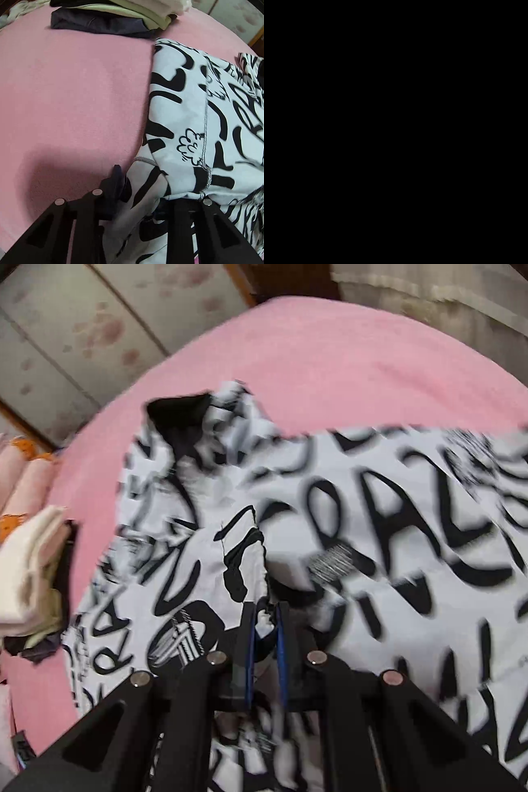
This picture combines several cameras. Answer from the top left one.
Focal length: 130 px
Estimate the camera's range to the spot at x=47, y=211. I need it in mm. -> About 53 mm.
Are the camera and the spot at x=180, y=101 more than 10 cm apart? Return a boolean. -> True
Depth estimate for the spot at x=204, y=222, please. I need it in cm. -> About 5.0 cm.
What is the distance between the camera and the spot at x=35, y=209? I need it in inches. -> About 3.2 in.
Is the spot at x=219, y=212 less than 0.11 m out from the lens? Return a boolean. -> True
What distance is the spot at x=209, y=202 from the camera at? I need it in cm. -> About 6.5 cm.
